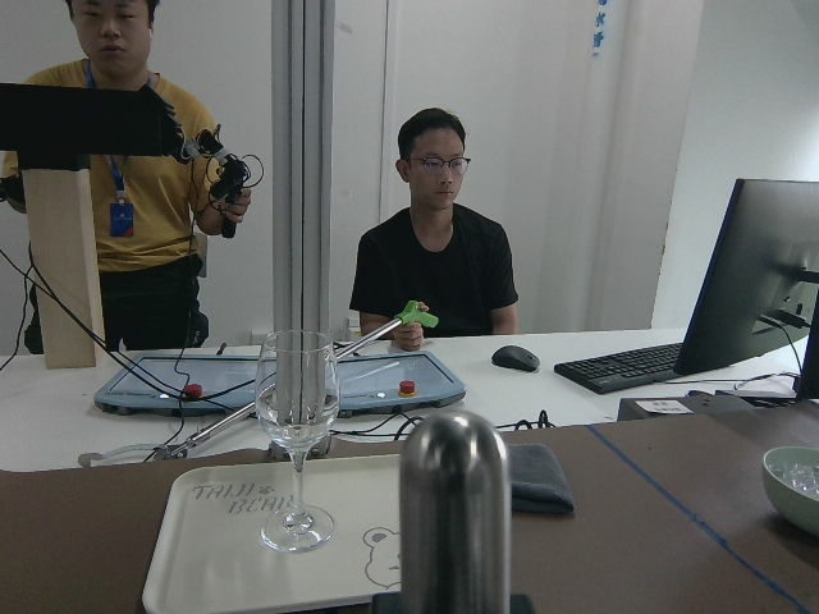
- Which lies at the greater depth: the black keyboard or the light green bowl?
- The black keyboard
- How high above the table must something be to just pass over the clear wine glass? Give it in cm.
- 19.2cm
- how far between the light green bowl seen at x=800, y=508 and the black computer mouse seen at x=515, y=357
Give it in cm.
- 76.7cm
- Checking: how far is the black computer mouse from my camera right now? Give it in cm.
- 133.6cm
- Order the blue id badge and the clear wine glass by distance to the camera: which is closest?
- The clear wine glass
